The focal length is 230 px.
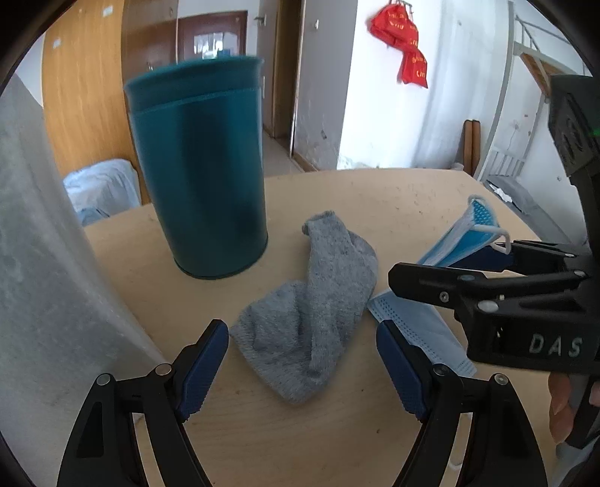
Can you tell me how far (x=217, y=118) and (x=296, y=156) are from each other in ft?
7.032

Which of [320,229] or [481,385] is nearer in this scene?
[481,385]

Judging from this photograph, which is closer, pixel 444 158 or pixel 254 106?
pixel 254 106

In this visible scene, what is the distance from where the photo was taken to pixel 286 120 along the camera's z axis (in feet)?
7.801

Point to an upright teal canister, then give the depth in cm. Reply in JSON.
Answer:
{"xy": [199, 169], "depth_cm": 10.5}

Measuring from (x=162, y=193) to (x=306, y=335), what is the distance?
0.386 feet

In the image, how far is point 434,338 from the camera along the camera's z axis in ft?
0.424

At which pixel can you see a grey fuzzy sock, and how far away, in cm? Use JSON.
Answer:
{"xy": [311, 315], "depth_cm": 12.4}

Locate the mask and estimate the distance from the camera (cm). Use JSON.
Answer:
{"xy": [424, 322], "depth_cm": 14.0}

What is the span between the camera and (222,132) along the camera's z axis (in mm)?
98

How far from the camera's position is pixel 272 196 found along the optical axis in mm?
245

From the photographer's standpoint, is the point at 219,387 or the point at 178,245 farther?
the point at 178,245

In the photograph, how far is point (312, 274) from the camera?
0.461 feet

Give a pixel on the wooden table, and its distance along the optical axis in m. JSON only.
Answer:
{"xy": [375, 195], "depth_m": 0.264}

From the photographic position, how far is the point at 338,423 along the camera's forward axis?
0.102m

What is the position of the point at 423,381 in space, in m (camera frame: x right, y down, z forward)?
(0.043, 0.042, 0.064)

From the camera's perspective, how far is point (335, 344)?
119mm

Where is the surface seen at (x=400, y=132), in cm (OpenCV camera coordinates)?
(73.3, -95.0, 139.8)

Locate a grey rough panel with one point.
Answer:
(38,262)

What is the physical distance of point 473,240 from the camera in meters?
0.079

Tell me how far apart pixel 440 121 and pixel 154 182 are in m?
2.126

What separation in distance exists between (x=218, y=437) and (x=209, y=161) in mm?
147
